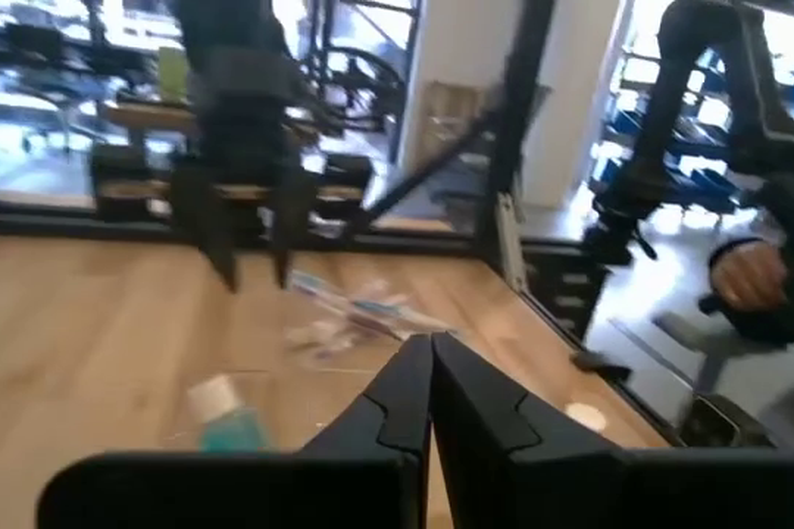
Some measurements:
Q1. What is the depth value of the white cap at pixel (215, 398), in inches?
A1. 14.6

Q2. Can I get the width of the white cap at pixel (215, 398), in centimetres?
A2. 3.4

